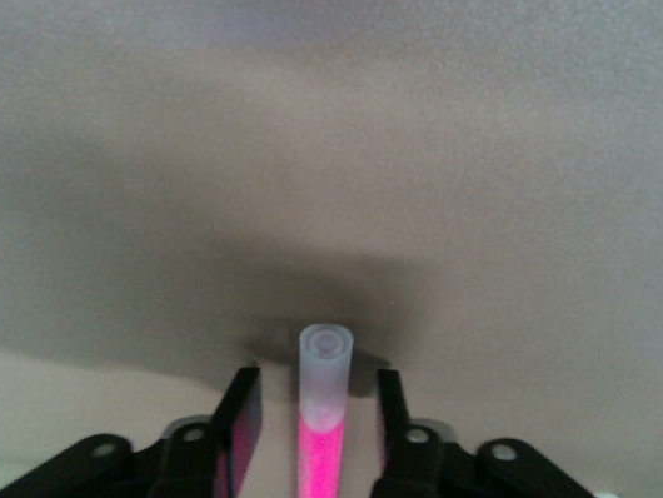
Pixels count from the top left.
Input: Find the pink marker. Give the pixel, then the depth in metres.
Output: (320, 429), 0.162 m
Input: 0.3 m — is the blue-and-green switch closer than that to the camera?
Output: blue-and-green switch not visible
